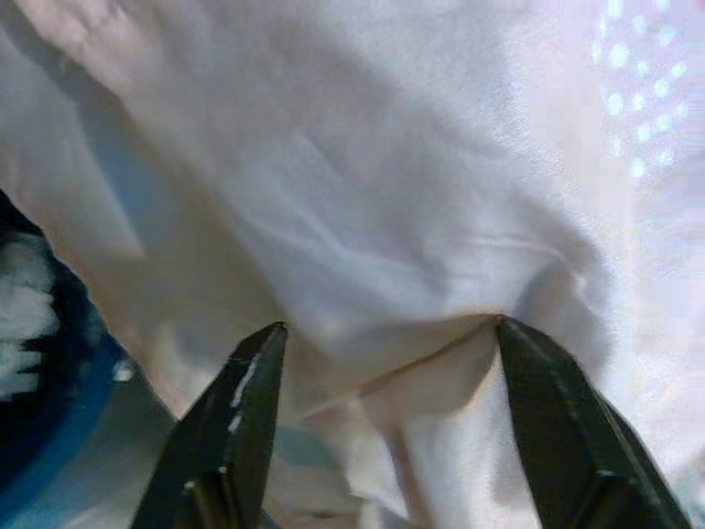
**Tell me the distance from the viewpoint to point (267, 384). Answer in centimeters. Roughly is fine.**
9cm

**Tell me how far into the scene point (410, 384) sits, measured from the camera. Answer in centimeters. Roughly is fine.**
12cm

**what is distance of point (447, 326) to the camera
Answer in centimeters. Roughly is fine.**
11cm

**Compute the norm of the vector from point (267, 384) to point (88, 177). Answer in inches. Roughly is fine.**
5in

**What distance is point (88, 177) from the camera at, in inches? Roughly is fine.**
6in

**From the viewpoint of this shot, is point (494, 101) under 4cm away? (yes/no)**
No

